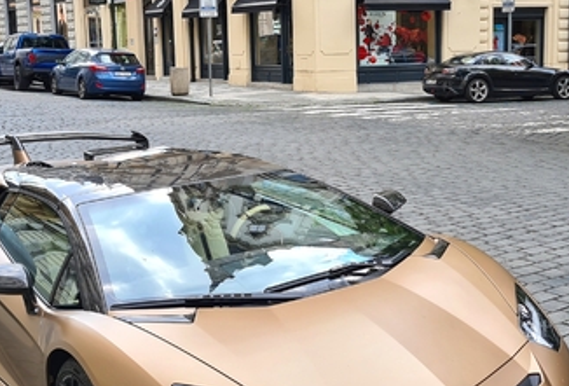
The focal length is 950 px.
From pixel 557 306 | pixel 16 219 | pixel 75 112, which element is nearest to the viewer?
pixel 16 219

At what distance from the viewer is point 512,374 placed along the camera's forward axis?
11.1 feet

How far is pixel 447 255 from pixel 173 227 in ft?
4.00

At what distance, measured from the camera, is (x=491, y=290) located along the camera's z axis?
3.96 meters

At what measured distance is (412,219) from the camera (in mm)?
9086

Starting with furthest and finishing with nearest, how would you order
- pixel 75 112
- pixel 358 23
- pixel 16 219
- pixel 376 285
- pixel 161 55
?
pixel 161 55 > pixel 358 23 > pixel 75 112 > pixel 16 219 > pixel 376 285

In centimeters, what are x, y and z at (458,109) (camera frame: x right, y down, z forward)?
(409, -197, 2249)

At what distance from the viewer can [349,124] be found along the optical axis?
18.7 metres

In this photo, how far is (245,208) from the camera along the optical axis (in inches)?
169

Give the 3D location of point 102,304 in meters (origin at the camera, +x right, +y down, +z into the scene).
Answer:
(-0.70, 0.43, 3.63)

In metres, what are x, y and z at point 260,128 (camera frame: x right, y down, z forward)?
(-0.44, -1.20, 17.82)

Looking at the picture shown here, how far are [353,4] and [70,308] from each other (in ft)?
81.3

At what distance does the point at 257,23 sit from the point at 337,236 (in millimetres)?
26895

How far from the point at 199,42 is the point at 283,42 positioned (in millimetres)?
6222

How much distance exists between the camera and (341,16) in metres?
27.6

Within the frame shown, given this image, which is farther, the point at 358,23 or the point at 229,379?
the point at 358,23

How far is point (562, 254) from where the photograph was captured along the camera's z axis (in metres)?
7.59

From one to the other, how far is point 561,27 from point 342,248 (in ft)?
97.2

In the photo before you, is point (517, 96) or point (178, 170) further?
point (517, 96)

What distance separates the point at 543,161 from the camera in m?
13.1

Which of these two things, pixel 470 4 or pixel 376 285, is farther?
pixel 470 4

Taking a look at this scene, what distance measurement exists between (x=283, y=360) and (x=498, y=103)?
2167 cm

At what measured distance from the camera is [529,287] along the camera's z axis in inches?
260
